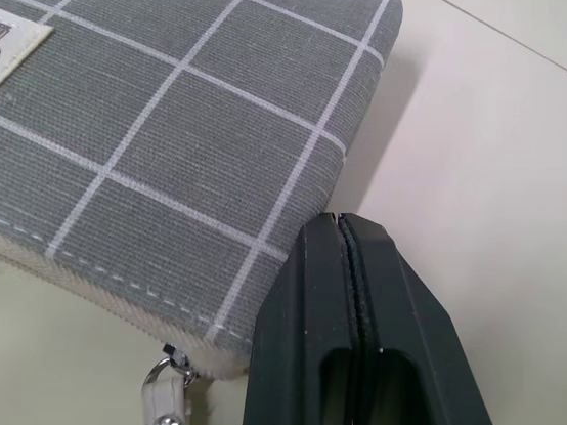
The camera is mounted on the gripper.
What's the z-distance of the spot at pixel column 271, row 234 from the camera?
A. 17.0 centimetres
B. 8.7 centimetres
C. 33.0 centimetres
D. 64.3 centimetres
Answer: B
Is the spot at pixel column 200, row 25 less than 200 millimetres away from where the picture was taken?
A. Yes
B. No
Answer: A
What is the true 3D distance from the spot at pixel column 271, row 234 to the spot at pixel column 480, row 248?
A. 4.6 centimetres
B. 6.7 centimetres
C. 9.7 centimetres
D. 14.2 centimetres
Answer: B
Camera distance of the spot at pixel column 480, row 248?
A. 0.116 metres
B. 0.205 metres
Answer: A
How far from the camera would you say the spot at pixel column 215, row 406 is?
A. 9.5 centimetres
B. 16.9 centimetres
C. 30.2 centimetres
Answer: A
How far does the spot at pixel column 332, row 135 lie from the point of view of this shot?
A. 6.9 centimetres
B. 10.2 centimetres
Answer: B
